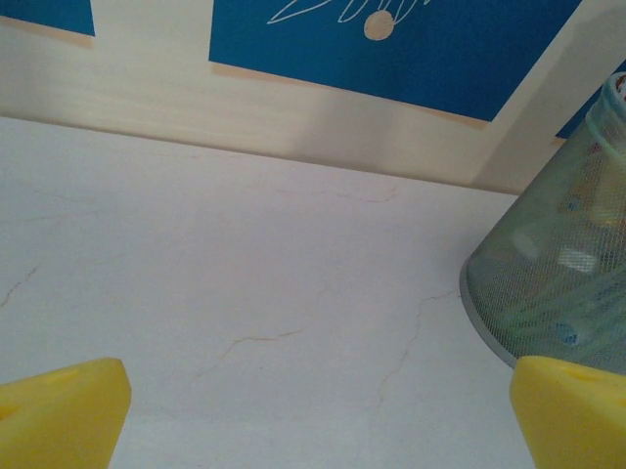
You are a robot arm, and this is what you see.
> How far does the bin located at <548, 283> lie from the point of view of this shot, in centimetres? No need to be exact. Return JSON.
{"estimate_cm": 37}
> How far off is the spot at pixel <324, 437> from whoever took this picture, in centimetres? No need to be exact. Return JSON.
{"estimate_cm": 35}
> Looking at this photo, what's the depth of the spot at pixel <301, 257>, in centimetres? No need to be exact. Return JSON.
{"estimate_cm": 48}
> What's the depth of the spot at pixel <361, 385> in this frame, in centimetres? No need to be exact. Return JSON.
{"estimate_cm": 39}
